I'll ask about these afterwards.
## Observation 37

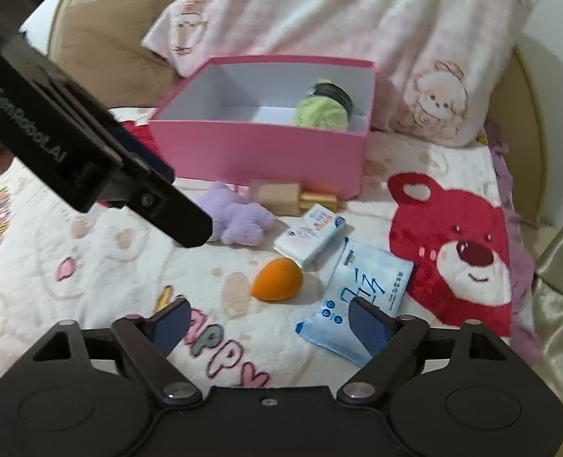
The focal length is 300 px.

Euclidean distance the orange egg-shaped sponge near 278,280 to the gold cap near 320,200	12.9 cm
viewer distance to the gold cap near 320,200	36.5 cm
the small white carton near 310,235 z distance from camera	32.7 cm
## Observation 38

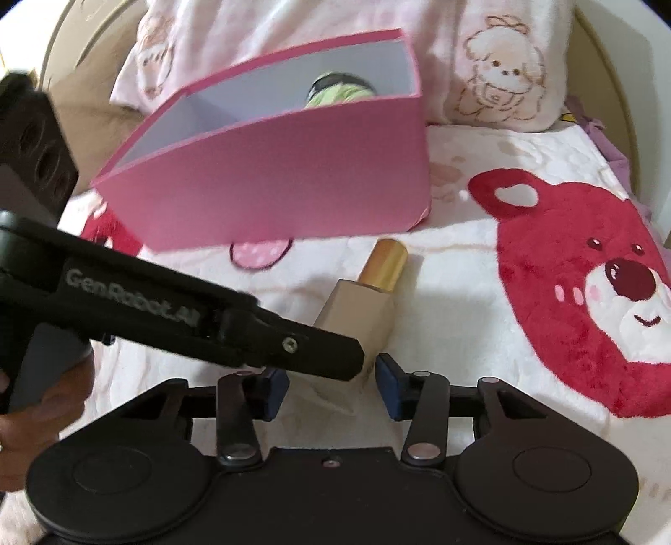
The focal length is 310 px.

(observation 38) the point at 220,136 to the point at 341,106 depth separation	2.2 cm
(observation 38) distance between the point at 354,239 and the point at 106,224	37.4 cm
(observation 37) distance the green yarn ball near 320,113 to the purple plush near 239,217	18.4 cm
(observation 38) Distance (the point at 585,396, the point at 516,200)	15.7 cm
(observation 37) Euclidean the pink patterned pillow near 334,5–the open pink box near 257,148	29.2 cm
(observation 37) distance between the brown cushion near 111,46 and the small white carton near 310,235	67.5 cm
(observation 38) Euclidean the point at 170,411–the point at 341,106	15.6 cm
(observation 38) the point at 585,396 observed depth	11.7 cm
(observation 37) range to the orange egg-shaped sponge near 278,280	28.0 cm
